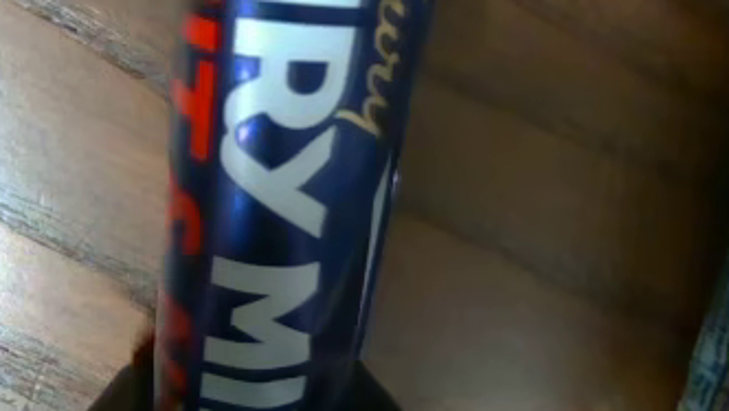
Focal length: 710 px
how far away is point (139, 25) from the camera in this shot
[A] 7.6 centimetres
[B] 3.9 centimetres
[A] 7.6 centimetres

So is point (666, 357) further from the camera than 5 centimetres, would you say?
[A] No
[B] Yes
[B] Yes

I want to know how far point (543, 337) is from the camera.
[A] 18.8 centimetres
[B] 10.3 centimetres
[B] 10.3 centimetres

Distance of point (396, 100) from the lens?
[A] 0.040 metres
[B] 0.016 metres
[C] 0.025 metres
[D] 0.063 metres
[D] 0.063 metres

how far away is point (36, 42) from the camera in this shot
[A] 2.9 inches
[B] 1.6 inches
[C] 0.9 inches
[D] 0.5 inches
[A] 2.9 inches

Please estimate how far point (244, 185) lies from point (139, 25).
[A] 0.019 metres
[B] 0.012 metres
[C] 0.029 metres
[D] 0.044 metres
[C] 0.029 metres

